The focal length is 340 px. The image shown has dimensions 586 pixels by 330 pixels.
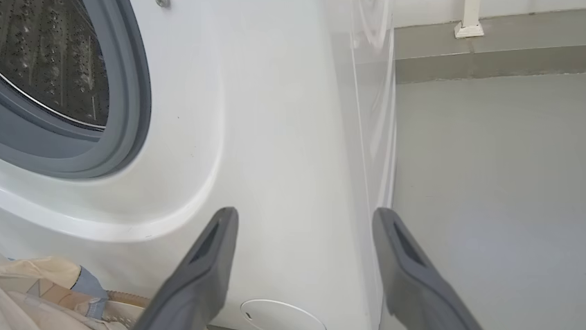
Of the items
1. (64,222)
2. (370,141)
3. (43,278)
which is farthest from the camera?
(64,222)

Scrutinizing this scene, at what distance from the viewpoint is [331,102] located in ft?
0.627

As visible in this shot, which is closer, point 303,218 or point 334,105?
point 334,105

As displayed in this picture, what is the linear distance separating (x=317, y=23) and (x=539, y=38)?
90.0cm

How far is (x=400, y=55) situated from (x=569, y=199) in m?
0.506

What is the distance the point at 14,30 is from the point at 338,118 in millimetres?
541

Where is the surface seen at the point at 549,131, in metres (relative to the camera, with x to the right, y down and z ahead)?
(0.512, -0.067, 0.661)

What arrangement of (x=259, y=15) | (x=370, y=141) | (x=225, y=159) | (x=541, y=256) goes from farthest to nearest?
1. (x=541, y=256)
2. (x=370, y=141)
3. (x=225, y=159)
4. (x=259, y=15)

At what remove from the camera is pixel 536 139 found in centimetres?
65.5

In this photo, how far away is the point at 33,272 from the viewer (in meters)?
0.335

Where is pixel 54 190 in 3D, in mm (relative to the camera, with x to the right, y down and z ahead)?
(-270, 30, 380)

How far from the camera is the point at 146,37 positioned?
21.6 cm

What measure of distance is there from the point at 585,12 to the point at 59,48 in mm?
1216

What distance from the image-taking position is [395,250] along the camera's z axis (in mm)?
79

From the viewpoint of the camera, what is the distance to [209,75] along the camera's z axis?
8.42 inches

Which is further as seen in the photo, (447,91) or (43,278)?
(447,91)

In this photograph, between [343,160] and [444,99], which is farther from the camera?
[444,99]

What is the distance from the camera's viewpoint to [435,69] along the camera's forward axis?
2.820ft

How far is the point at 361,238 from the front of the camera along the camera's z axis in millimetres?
266

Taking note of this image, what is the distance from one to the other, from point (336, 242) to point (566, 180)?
52.2 centimetres

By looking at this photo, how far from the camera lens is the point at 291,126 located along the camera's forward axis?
20.7 cm

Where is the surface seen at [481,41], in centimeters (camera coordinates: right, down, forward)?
(48.1, -31.2, 84.8)

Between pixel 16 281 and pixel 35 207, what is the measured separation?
0.353 ft
